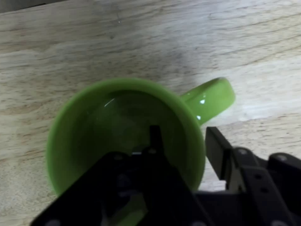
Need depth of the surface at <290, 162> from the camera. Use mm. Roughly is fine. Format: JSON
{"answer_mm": 117}
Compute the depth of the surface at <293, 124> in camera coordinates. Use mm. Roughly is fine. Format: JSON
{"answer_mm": 219}
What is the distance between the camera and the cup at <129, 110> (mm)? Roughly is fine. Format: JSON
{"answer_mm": 210}
